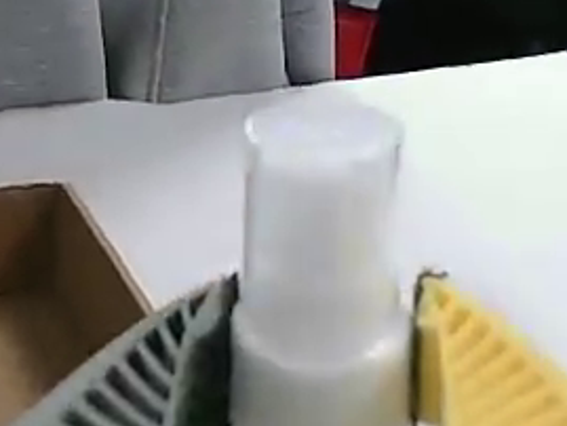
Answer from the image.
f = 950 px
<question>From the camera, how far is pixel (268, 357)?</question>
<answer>0.120 meters</answer>
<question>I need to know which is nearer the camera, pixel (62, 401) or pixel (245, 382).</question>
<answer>pixel (62, 401)</answer>
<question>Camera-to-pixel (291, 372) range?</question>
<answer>0.119 meters</answer>
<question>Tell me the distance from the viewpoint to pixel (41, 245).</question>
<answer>0.440 meters</answer>
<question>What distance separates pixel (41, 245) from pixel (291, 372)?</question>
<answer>0.339 meters</answer>
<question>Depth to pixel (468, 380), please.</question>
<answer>0.106 meters</answer>
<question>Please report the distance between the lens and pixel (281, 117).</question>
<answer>0.118 meters</answer>
